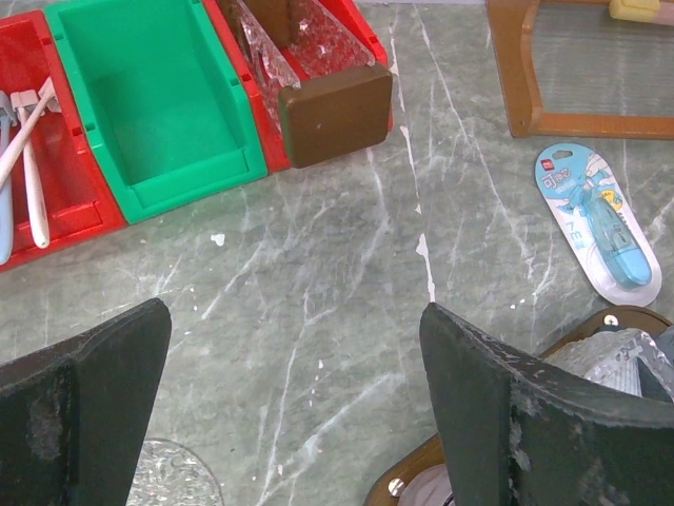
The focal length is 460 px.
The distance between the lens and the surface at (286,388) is 35 cm.
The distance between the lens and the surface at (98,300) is 35 cm.
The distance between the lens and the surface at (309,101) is 29 cm.
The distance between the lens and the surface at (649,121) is 45 cm.
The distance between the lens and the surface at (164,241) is 38 cm.
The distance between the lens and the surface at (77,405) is 9 cm.
